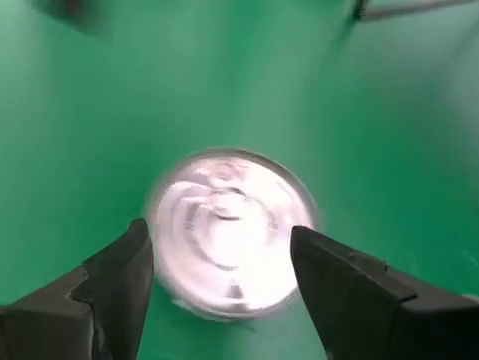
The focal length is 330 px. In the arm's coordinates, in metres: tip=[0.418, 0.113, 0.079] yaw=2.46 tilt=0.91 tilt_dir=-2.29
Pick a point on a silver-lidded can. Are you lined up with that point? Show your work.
Silver-lidded can: pixel (212, 266)
Going straight down, the gripper lands at: (208, 288)
Gap right in the picture ≈ 0.003 m
Gap up in the picture ≈ 0.011 m
Picture right, in the arm's axes = (cos(yaw), sin(yaw)) = (cos(2.46), sin(2.46)) = (-0.777, 0.630)
Picture up, in the arm's axes = (-sin(yaw), cos(yaw)) = (-0.630, -0.777)
Move = gap right × picture right + gap up × picture up = 0.003 × (-0.777, 0.630) + 0.011 × (-0.630, -0.777) = (-0.009, -0.007) m
New position = tip + move = (0.418, 0.113) + (-0.009, -0.007) = (0.409, 0.106) m
Distance to move = √((-0.009)² + (-0.007)²) = 0.011 m
Lined up (within 0.02 m)? 0.011 < 0.02, so yes
